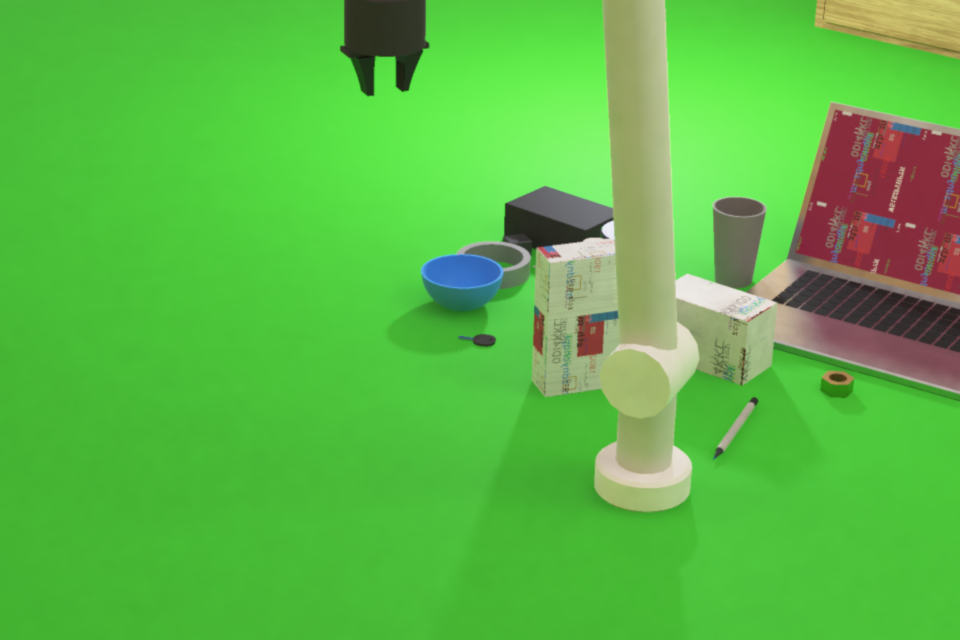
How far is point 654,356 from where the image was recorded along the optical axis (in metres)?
1.894

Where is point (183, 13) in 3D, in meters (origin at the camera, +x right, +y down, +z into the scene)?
(-0.522, -0.539, 3.438)

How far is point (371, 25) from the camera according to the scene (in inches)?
74.20

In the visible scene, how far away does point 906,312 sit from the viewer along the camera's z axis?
237.0cm

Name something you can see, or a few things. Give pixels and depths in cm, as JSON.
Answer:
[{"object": "box", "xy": [727, 328], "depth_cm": 220.1}, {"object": "key", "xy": [480, 340], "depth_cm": 229.9}]

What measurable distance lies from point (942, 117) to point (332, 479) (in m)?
1.423

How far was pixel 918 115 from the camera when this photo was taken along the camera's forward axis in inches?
119.61

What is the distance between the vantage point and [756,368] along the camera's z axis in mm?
2231

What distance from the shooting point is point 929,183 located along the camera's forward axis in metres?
2.429

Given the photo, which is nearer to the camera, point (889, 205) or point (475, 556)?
point (475, 556)

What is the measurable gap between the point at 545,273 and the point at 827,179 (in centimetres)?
53.6

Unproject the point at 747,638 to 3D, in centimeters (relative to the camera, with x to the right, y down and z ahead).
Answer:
(24.3, 28.9, 177.4)

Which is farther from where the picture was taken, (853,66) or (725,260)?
(853,66)

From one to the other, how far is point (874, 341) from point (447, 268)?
526 millimetres

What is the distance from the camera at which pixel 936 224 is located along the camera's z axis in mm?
2420

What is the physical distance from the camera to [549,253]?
6.990 ft

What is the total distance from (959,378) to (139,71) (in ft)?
4.967
